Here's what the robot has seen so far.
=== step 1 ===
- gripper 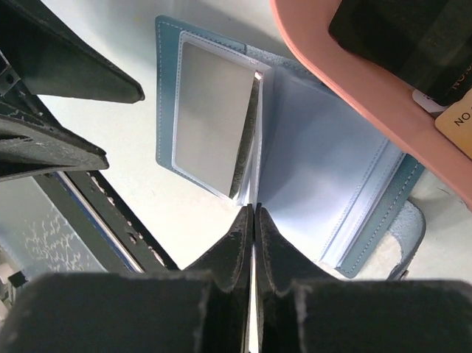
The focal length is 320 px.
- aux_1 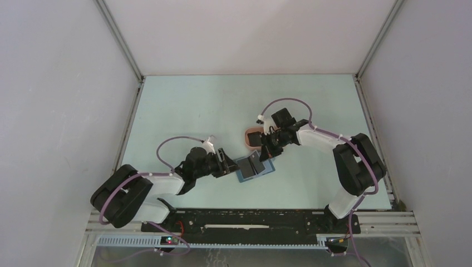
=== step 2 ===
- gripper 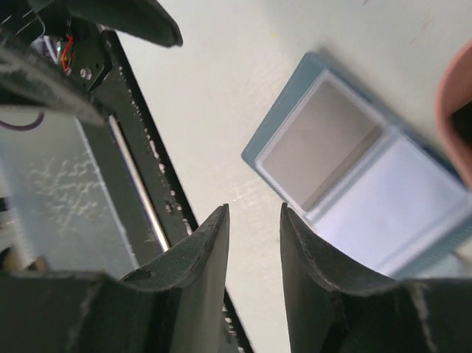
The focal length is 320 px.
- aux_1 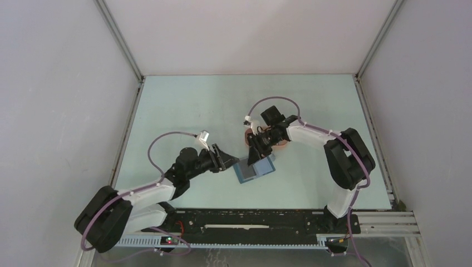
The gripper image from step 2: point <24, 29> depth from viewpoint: 0.171m.
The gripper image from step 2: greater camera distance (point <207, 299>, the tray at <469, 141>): The tray at <469, 141>.
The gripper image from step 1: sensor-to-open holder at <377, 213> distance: 0.161m.
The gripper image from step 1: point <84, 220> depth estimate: 0.383m.
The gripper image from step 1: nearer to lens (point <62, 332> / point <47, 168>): Point <62, 332>.
